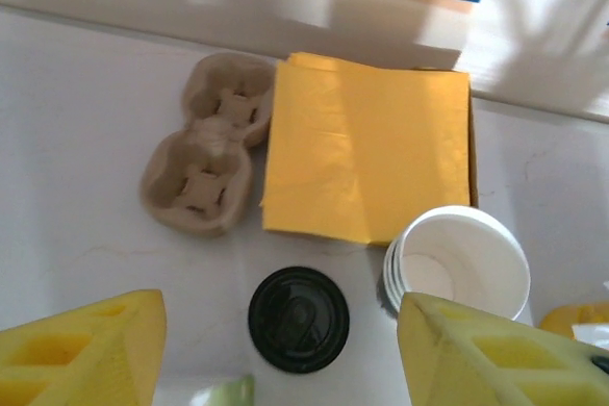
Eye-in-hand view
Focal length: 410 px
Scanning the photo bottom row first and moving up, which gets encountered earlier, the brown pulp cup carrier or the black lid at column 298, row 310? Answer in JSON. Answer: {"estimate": "the black lid"}
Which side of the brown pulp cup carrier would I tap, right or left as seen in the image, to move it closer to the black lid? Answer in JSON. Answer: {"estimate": "left"}
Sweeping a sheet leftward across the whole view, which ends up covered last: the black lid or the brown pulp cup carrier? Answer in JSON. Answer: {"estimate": "the brown pulp cup carrier"}
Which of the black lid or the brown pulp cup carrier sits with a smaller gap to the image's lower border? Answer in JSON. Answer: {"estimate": "the black lid"}
